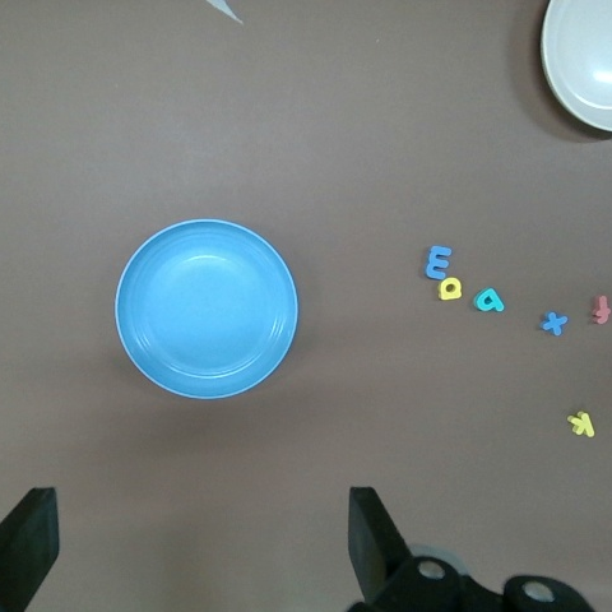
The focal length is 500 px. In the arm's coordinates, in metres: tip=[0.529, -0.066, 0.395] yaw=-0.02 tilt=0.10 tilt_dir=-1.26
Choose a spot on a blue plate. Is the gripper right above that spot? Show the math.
Blue plate: at (204, 296)
Going straight down, the gripper lands at: (214, 302)
Offset right in the picture ~ -0.011 m
Offset up in the picture ~ 0.007 m
Picture right, in the arm's axes = (cos(yaw), sin(yaw)) = (cos(-0.02), sin(-0.02)) = (1.000, -0.020)
Picture up, in the arm's axes = (-sin(yaw), cos(yaw)) = (0.020, 1.000)
Move = offset right * picture right + offset up * picture up = -0.011 * (1.000, -0.020) + 0.007 * (0.020, 1.000) = (-0.011, 0.007) m
Goal = tip + move = (0.529, -0.066) + (-0.011, 0.007) = (0.518, -0.059) m
Distance to move = sqrt((-0.011)**2 + 0.007**2) = 0.013 m
Lined up (within 0.02 m)? 0.013 < 0.02, so yes
